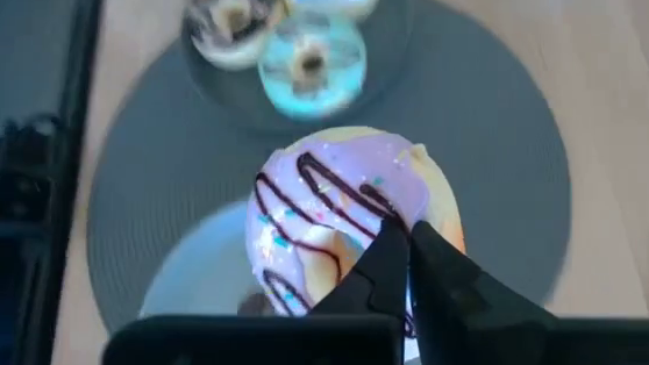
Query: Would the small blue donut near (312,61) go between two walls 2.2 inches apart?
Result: no
